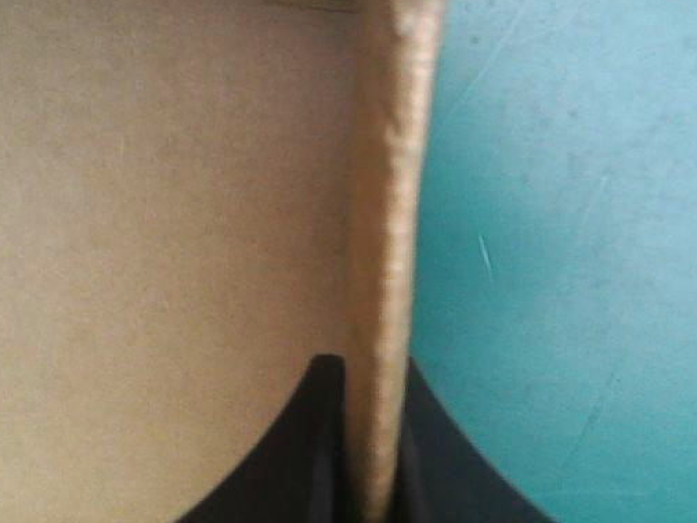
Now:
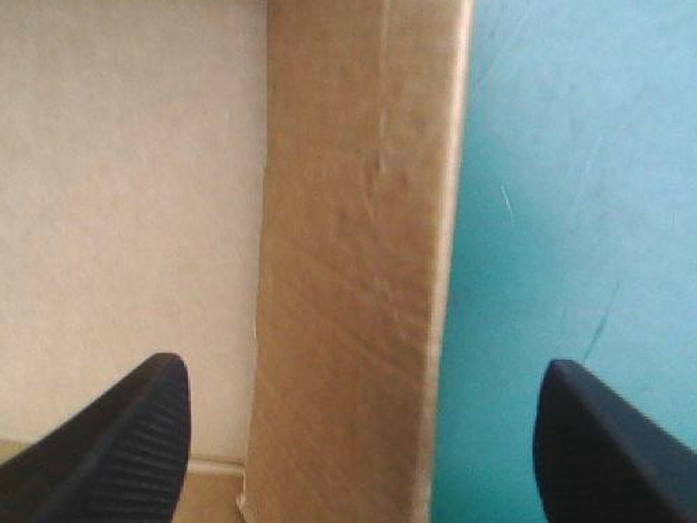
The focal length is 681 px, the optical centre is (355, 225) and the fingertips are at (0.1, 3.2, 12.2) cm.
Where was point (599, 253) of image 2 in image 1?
[594, 328]
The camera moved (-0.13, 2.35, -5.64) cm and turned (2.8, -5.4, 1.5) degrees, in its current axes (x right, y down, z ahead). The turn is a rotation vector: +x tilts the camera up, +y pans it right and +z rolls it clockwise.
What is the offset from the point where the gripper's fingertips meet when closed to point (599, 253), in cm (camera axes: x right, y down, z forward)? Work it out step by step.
Same point in image 1: (594, 328)
Lens distortion: small
Corrected for the turn = (594, 328) rotated by (-2.8, 5.4, -1.5) degrees = (674, 360)
Parallax in y = 360 - 253 = 107 px
Pixels from centre = 360 - 225 = 135 px
Depth = (focal length * move down - pixels from centre * move ahead) / parallax = (681 * 2.35 - 135 * (-5.64)) / 107 = (1600.35 - (-761.4)) / 107 = 2361.75 / 107 = 22.1 cm
Right of the camera = (x - centre x) * depth / focal length = (599 - 355) * 22.1 / 681 = 7.9 cm
Down from the camera = (y - centre y) * depth / focal length = (253 - 225) * 22.1 / 681 = 0.9 cm
From the fingertips = (right, down, depth) - fingertips = (7.9, 0.9, 22.1) - (0.1, 3.2, 12.2) = (7.8, -2.3, 9.9) cm
Between the fingers? no
